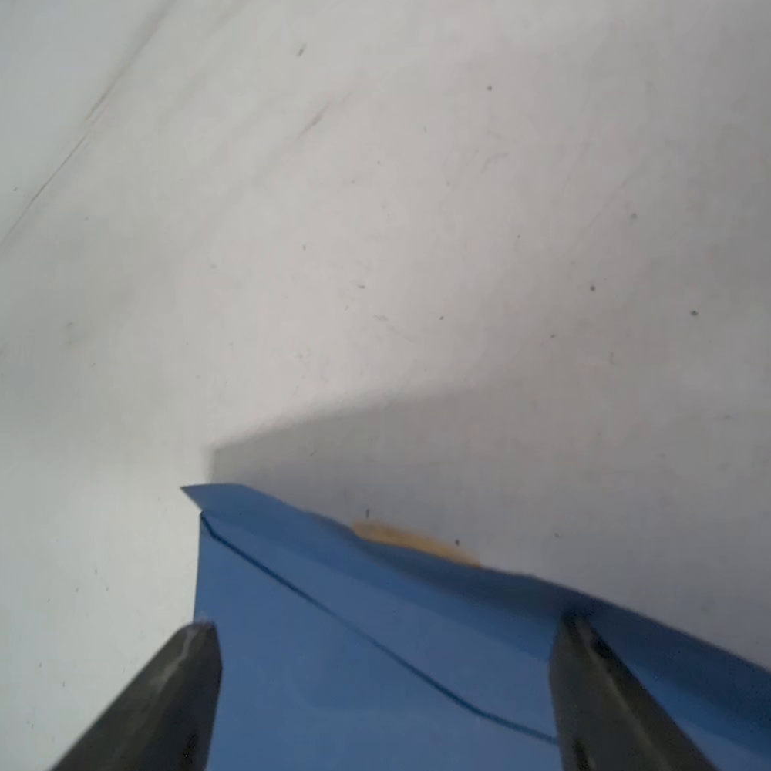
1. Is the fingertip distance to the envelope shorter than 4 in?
Yes
